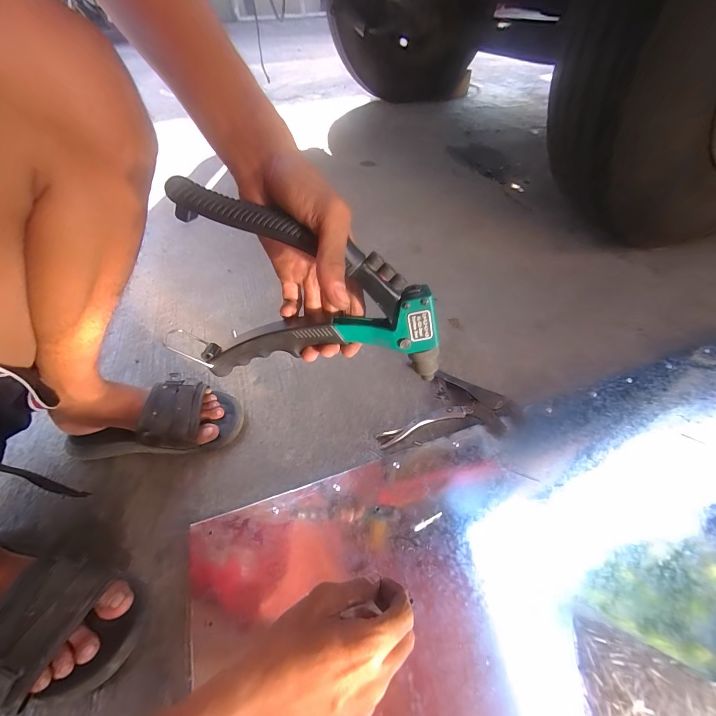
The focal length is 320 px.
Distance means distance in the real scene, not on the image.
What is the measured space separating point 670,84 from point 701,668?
971 mm

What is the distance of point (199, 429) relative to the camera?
0.474 meters

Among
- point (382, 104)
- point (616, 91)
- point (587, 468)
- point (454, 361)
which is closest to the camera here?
point (587, 468)

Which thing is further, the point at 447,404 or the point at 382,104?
the point at 382,104

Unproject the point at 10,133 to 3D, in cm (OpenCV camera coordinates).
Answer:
(-21.1, -13.7, 19.4)

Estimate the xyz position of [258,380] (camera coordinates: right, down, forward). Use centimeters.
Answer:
(-18.2, 4.1, 58.3)

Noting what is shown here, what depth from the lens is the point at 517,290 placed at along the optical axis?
714 mm

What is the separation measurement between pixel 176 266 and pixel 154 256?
0.081m

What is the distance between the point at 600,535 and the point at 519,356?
1.009 ft

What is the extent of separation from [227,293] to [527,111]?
178.4 cm

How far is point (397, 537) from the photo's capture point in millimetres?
380

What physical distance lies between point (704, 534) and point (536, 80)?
2.360 meters

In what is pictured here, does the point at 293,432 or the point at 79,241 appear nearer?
the point at 79,241

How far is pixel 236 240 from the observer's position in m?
0.882

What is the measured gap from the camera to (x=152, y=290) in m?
0.755

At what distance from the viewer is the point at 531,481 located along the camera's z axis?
417 mm

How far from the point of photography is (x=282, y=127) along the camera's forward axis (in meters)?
0.216

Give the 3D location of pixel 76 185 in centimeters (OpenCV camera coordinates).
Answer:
(-19.9, -12.2, 22.6)

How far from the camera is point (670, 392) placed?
0.502 metres

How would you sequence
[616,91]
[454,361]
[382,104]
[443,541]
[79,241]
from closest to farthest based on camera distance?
[79,241] → [443,541] → [454,361] → [616,91] → [382,104]

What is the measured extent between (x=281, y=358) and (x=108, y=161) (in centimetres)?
41.5

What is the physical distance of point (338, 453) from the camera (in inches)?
19.05

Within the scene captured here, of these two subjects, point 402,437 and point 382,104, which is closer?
point 402,437
